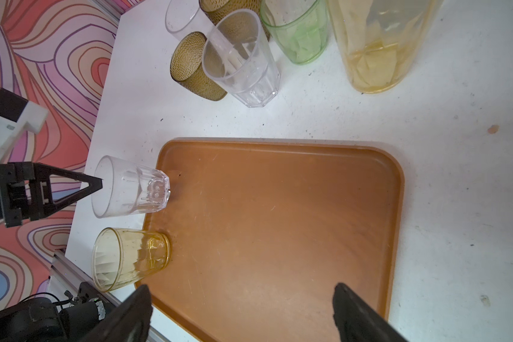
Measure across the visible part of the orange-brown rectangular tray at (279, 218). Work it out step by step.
Physical size: about 30.7 cm
Edges: (172, 246), (394, 259)
Apparent size = sqrt((394 - 172)^2 + (259 - 246)^2) = 222 px
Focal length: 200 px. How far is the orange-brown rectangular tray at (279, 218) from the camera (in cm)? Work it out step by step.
Depth = focal length * physical size / apparent size = 200 * 30.7 / 222 = 27.7 cm
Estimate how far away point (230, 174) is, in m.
0.312
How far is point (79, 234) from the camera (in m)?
0.539
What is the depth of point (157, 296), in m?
0.350
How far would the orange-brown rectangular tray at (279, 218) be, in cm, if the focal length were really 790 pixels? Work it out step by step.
Depth = focal length * physical size / apparent size = 790 * 30.7 / 222 = 109.2 cm
